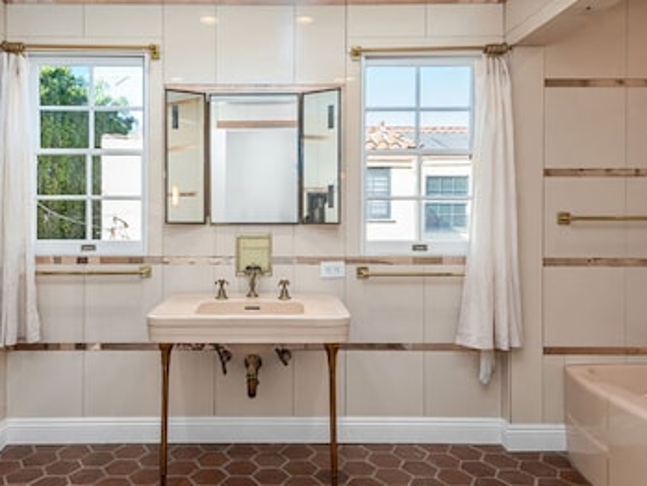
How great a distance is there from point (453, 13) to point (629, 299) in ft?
6.17

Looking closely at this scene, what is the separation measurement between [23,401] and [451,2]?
11.1 ft

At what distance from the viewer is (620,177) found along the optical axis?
3.31 meters

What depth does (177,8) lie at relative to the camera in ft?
10.2

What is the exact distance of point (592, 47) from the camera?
3.26m

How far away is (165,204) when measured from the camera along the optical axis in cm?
314

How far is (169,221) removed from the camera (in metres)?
3.13

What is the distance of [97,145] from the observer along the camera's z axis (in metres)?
3.11

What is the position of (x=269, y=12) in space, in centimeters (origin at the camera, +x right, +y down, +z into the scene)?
(-32, -132, 317)

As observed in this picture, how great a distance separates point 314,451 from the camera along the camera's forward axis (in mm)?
3183

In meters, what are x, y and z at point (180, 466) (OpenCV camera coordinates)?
(-0.76, 1.18, 2.90)

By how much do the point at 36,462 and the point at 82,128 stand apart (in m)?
1.86

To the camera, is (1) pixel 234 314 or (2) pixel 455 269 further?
(2) pixel 455 269

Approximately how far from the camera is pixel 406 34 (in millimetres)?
3273

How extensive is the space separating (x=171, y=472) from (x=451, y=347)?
171 centimetres

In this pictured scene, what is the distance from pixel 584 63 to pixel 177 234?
246cm

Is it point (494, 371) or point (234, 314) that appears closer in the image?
point (234, 314)

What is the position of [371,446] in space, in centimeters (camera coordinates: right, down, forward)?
(26, 117, 329)

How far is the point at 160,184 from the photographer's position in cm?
315

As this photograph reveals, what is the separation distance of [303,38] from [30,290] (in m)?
2.09
